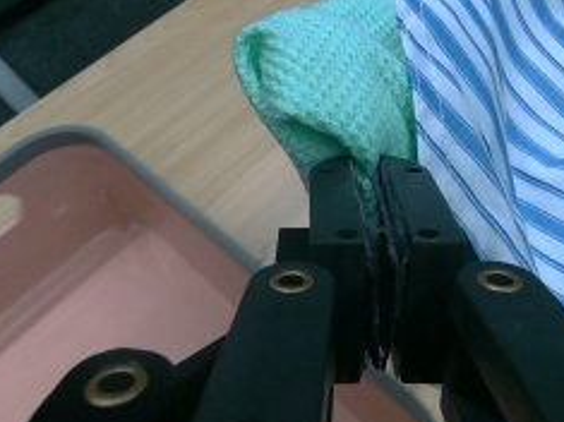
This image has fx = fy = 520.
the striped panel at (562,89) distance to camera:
13.1 centimeters
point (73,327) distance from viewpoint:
32.0 centimeters
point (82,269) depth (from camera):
34.0 centimeters
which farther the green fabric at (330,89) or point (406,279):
the green fabric at (330,89)
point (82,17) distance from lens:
163.2 centimeters
